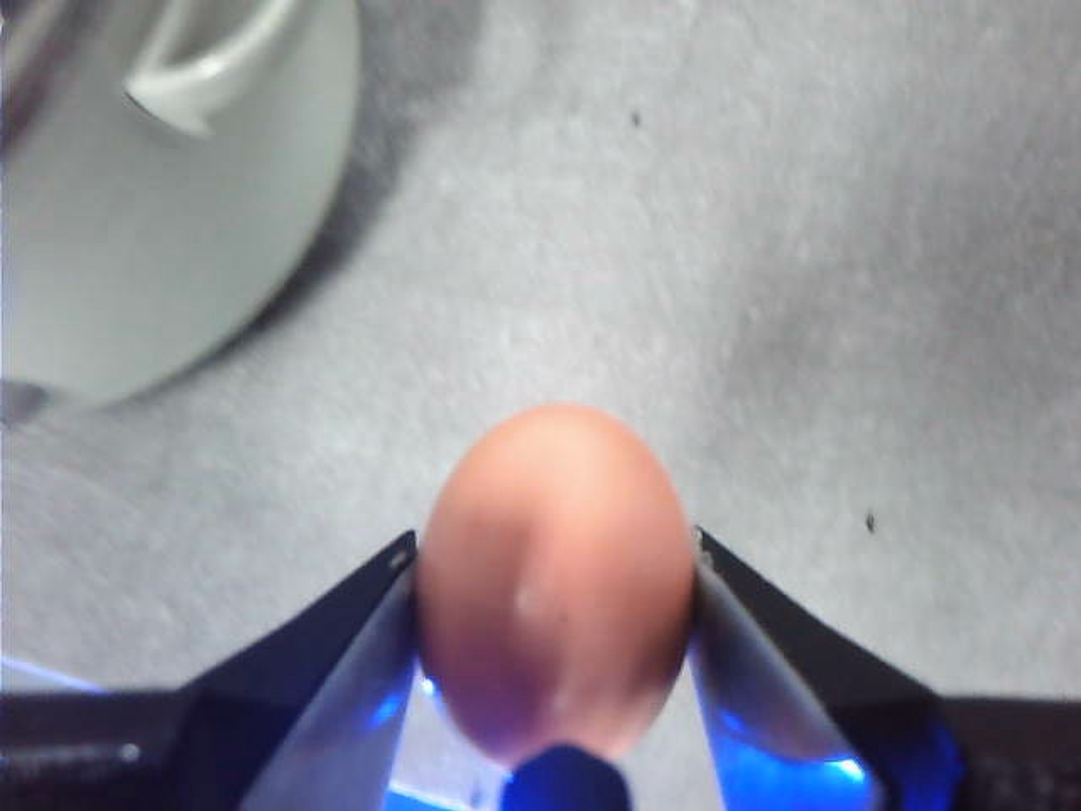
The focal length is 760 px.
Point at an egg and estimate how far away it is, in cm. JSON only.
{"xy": [558, 558], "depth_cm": 9.8}
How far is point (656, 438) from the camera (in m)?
0.270
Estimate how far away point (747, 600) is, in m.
0.103
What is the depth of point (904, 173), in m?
0.264
